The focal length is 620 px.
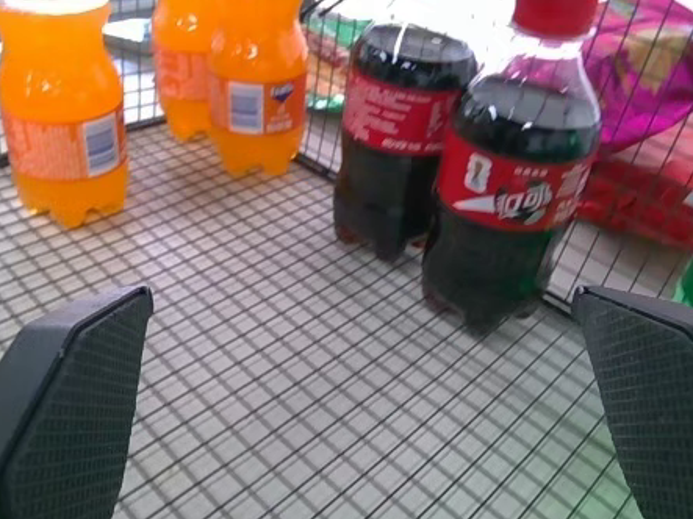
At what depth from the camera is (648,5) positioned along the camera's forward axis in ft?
1.46

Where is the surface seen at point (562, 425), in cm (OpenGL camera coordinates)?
(9.7, -7.5, -28.3)

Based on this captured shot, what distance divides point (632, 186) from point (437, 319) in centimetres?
16.7

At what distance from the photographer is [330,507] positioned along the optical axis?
0.772ft

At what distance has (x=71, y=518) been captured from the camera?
66 mm

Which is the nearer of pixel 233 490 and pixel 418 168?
pixel 233 490

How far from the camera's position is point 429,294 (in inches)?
12.65

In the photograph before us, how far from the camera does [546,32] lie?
24.0cm

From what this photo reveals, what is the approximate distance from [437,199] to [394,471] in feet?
0.40

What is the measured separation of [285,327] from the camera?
0.31 meters

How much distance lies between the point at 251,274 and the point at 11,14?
0.563ft

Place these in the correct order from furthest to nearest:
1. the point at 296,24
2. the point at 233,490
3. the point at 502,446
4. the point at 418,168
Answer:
the point at 296,24 → the point at 418,168 → the point at 502,446 → the point at 233,490

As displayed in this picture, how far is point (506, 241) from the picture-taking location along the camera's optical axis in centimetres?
27.7

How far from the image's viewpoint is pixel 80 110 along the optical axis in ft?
1.00

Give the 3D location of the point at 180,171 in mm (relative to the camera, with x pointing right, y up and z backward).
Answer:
(-113, 60, -416)

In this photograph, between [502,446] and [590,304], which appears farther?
[502,446]

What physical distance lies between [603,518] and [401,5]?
0.24m

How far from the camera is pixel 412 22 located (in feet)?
0.97

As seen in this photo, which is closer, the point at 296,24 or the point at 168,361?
the point at 168,361

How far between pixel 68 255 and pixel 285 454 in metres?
0.17

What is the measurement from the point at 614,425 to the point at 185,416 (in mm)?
202

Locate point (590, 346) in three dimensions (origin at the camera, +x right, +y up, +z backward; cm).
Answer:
(4.0, -1.4, -10.3)

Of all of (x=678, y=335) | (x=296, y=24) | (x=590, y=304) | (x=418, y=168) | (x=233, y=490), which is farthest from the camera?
(x=296, y=24)
